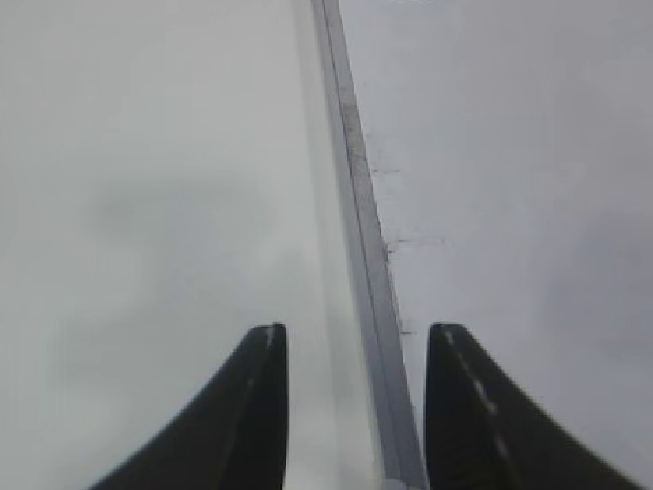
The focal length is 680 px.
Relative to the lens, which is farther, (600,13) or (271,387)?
(600,13)

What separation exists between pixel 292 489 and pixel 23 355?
0.422ft

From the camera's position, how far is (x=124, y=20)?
42.1 cm

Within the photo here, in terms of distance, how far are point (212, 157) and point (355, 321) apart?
0.12 metres

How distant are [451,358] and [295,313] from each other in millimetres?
212

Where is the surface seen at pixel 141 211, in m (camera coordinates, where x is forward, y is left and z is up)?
(0.342, 0.091, 0.017)

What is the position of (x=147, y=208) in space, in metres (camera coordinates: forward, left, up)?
(0.343, 0.089, 0.018)

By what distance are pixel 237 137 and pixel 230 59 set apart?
6.3cm

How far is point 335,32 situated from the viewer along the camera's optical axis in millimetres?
407

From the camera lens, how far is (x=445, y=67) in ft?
1.28

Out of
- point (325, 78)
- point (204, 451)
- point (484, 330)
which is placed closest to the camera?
point (204, 451)

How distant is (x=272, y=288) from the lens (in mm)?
320

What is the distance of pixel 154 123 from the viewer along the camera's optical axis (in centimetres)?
37.4

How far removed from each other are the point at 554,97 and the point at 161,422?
0.27m

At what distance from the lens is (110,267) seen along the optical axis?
325 mm

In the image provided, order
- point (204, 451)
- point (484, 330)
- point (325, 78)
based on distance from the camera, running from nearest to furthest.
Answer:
point (204, 451)
point (484, 330)
point (325, 78)

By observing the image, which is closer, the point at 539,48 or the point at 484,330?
the point at 484,330

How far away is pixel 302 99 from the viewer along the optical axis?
38.8 cm

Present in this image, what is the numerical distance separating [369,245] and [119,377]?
124mm

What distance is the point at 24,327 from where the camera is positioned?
307 mm

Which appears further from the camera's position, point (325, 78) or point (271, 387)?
point (325, 78)

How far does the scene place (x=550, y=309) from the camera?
308 millimetres

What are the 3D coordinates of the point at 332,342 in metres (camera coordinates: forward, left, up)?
(0.304, -0.003, -0.043)
